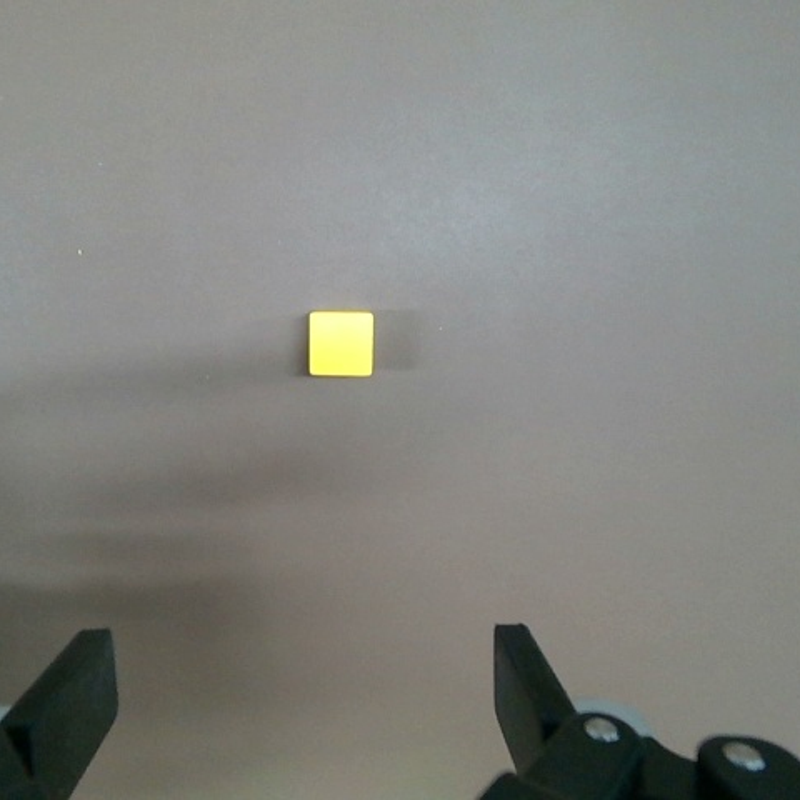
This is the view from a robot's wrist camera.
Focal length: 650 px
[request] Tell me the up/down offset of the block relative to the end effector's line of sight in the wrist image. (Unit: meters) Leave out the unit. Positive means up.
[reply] 0.064
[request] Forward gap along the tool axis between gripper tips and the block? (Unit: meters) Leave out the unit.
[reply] 0.362
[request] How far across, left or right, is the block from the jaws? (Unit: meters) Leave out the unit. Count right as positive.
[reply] 0.009
